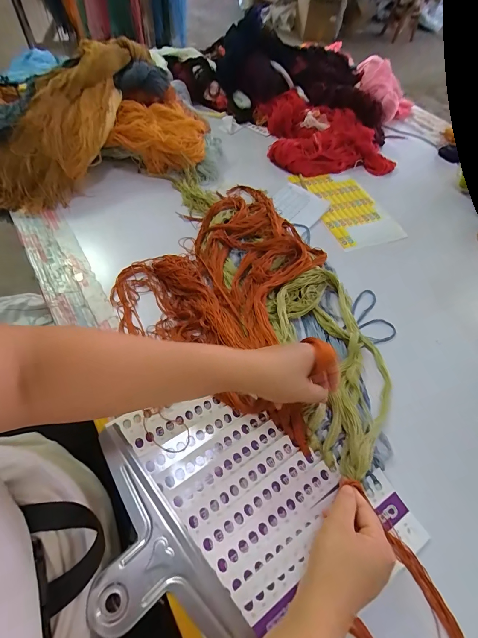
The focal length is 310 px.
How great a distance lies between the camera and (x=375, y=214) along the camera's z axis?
2.206ft

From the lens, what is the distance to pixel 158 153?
0.659m

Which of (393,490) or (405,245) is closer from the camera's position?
(393,490)

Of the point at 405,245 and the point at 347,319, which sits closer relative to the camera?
the point at 347,319

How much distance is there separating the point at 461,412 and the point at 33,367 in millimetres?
533

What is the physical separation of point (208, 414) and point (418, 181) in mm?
753

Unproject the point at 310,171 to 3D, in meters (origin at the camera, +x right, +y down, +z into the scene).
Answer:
(0.170, -0.349, 0.732)

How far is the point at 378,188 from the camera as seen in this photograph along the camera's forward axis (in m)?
0.734

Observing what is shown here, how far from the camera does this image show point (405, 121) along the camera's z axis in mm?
937

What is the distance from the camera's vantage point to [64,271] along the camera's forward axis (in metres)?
0.519

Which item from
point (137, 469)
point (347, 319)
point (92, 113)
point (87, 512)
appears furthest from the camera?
point (92, 113)

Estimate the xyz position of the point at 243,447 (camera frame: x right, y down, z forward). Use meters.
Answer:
(0.006, 0.161, 0.387)

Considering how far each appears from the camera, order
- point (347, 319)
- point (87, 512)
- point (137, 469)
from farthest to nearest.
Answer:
point (347, 319), point (137, 469), point (87, 512)

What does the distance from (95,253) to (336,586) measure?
2.030 ft

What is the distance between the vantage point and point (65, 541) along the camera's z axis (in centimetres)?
29.8

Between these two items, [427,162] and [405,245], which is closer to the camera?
[405,245]

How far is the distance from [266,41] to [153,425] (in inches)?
38.25

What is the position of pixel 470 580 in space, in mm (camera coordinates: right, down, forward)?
(259, 292, 346)

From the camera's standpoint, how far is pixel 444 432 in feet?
1.426

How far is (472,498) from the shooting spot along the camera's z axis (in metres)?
0.390

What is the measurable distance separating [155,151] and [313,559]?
728mm

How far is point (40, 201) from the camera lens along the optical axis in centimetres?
59.5

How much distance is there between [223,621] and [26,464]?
260 mm
